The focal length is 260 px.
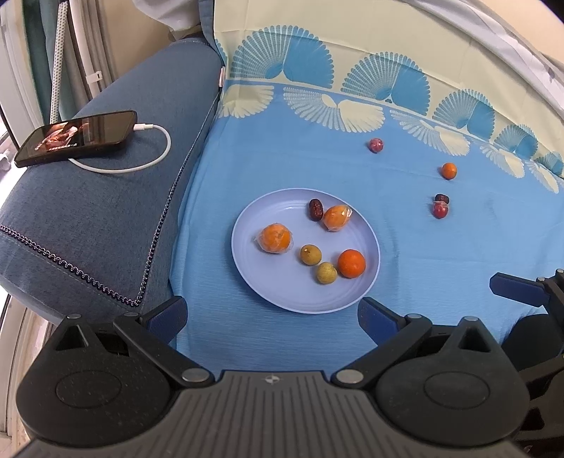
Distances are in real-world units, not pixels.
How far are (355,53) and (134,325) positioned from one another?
70.9cm

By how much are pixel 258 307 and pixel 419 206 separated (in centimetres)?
34.0

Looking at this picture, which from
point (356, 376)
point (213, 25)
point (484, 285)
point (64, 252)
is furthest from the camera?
point (213, 25)

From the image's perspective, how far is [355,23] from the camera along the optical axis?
465 millimetres

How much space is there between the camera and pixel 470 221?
0.415 meters

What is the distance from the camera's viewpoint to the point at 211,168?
424mm

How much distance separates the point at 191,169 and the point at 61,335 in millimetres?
384

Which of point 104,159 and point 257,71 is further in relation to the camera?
point 257,71

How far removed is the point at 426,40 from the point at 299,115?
434mm

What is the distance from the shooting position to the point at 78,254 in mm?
179

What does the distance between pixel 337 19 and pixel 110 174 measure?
612 mm

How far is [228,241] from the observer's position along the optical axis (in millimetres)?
350

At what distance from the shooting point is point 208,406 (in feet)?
0.158

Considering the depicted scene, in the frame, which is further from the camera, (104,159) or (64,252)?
(104,159)

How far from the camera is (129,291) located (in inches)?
8.77

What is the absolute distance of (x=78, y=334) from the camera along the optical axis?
74 mm

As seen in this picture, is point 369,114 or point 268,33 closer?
point 268,33

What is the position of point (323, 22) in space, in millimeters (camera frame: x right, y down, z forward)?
(118, -518, 472)

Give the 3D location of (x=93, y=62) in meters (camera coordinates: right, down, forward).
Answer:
(-0.506, -0.486, 0.477)

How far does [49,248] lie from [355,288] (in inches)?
13.13

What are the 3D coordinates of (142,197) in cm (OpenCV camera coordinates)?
(-14.8, -4.2, 26.5)

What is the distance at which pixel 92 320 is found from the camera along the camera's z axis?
178 mm

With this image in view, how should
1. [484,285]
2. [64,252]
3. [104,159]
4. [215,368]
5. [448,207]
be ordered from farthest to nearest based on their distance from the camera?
1. [448,207]
2. [484,285]
3. [215,368]
4. [104,159]
5. [64,252]
